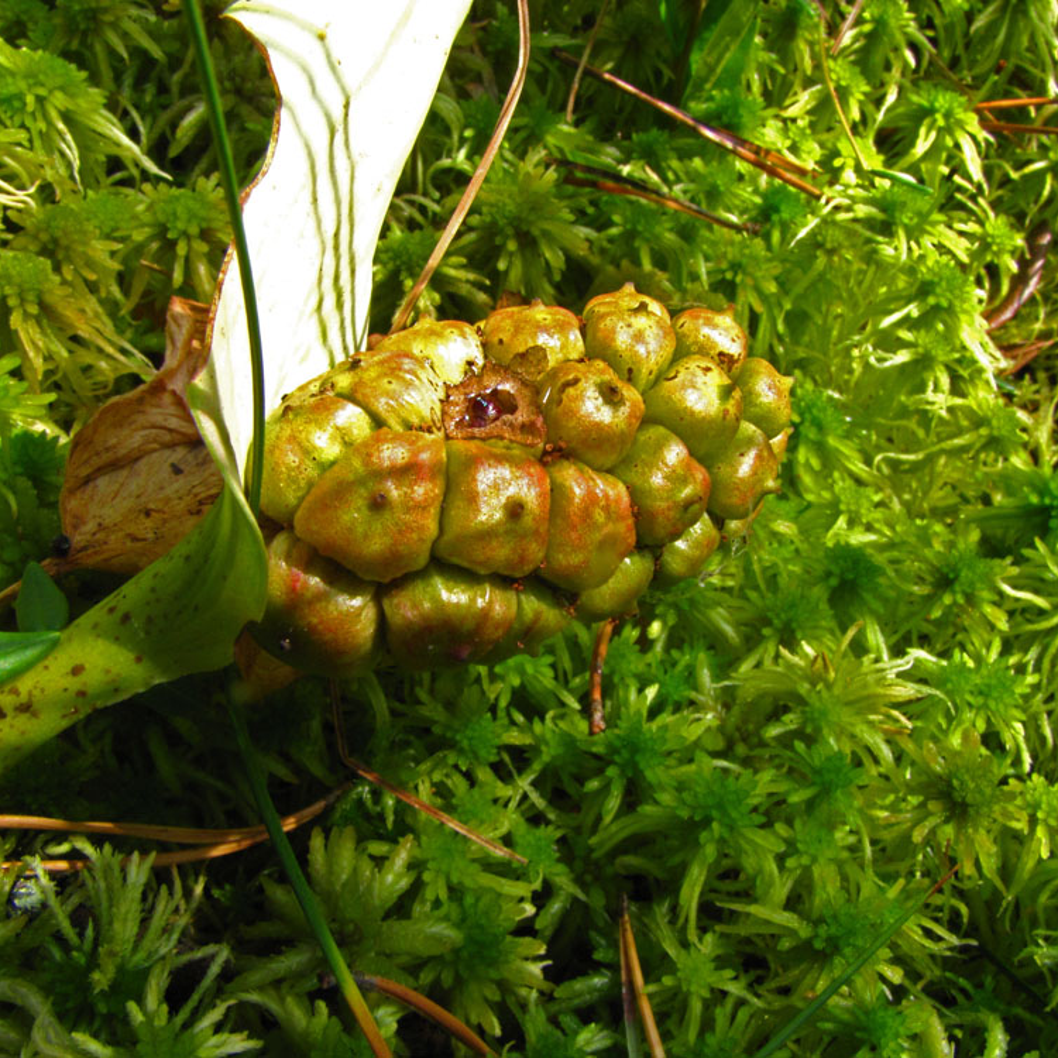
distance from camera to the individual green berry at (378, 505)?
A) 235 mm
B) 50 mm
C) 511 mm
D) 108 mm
D
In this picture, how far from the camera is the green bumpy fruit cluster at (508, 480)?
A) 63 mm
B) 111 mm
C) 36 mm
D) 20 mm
B
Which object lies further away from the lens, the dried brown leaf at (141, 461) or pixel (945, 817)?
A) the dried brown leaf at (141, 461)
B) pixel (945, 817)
B
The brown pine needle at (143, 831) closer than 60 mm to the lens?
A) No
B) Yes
A
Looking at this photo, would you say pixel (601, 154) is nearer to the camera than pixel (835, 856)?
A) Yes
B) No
B
